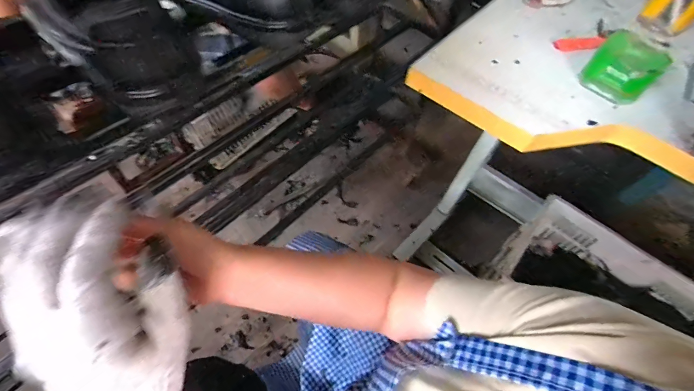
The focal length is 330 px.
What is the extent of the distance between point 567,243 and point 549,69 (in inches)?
26.00

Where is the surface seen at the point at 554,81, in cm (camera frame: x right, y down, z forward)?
(35.2, -19.3, 56.1)

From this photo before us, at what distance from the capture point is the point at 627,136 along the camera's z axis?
511mm

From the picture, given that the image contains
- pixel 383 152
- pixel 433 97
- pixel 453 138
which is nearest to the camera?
pixel 433 97

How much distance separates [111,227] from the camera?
0.202m

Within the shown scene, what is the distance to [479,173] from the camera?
3.674 feet

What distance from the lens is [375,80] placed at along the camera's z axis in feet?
3.880

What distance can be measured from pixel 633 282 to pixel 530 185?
378 mm

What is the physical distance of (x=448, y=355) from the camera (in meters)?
0.286

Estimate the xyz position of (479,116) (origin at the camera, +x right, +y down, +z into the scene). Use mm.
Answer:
(211, -126, 528)

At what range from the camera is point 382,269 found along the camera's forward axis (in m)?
0.401

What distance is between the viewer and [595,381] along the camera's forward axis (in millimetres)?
203

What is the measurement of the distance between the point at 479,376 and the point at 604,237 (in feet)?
3.000

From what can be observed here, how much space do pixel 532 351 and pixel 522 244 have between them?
38.02 inches

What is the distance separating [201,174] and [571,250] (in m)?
1.326

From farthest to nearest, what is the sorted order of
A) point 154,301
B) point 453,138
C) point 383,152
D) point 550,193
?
1. point 383,152
2. point 453,138
3. point 550,193
4. point 154,301

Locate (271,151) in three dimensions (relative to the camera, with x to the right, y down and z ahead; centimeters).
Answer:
(-31.4, -18.3, 138.2)

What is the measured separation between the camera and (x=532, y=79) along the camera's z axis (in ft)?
1.874

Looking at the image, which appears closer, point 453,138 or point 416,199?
point 453,138

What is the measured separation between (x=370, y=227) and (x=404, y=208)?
15.2 cm

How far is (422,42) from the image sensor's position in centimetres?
102.6

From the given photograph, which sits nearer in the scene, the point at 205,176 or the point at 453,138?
the point at 453,138

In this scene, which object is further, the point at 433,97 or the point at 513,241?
the point at 513,241
